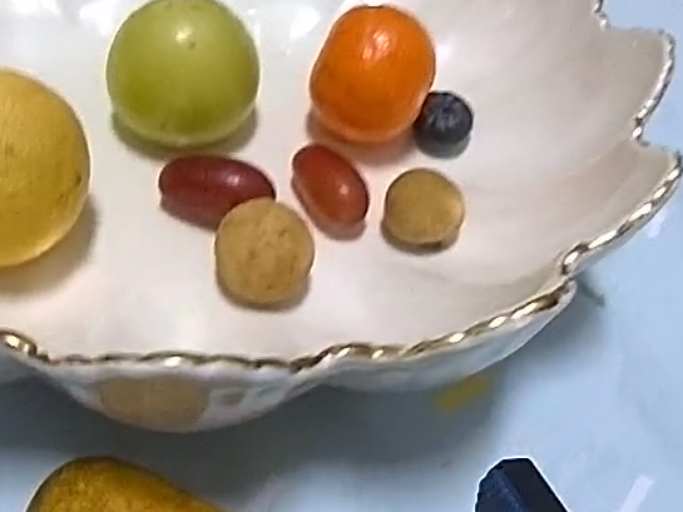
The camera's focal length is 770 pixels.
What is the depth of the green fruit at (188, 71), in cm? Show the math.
Physical span ≈ 4.7 cm
Edge pixels: (106, 85), (258, 60)
Span in pixels = √((258 − 106)² + (85 − 60)²) = 154 px
Distance = focal length × physical span ÷ span in pixels = 770 × 4.7 ÷ 154 = 23.5 cm
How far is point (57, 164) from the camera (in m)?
0.185
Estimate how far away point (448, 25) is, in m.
0.277
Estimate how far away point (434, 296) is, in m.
0.197
